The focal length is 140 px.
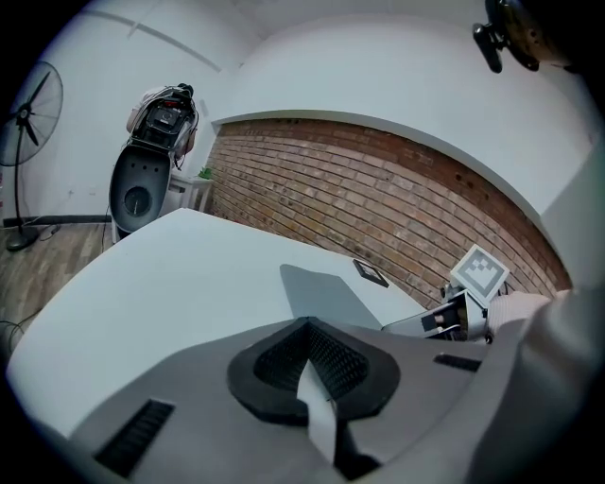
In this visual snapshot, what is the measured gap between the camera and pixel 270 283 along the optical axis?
0.23 m

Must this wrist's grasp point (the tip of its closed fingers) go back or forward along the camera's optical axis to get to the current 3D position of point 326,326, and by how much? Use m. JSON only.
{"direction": "back", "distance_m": 0.018}

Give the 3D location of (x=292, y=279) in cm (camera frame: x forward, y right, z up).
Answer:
(26.9, -2.1, -7.0)

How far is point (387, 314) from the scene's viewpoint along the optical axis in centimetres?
27.9

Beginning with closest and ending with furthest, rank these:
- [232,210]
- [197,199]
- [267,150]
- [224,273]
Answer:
[224,273]
[267,150]
[232,210]
[197,199]

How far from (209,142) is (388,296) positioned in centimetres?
224.6

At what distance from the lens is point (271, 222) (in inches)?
38.34

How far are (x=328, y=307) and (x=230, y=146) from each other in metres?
1.71

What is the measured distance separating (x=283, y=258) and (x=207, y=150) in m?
1.98

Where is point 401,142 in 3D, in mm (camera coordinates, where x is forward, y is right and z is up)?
(579, 520, 538)

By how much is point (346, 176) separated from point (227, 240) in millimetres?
698

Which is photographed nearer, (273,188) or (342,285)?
(342,285)

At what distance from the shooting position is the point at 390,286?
47.4 centimetres

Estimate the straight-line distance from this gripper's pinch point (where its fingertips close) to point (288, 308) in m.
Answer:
0.10

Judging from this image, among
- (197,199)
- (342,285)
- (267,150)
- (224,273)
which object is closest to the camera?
(224,273)

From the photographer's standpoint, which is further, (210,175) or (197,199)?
(197,199)

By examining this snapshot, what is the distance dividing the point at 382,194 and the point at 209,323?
0.80m

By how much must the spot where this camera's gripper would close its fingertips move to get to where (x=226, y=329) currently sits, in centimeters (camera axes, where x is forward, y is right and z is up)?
(1.3, -8.7, -3.6)

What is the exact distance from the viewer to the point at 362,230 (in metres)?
0.71

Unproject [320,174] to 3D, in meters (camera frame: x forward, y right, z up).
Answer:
(0.800, 0.103, 0.409)

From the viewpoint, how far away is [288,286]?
0.24 metres

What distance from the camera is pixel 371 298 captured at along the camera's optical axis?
12.93 inches

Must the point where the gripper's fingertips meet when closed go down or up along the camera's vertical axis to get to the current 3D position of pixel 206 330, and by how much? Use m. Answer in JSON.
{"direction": "down", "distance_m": 0.032}

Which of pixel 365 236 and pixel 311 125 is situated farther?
pixel 311 125

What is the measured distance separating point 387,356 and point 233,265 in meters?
0.24

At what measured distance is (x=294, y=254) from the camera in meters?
0.39

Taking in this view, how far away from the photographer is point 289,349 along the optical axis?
8.0cm
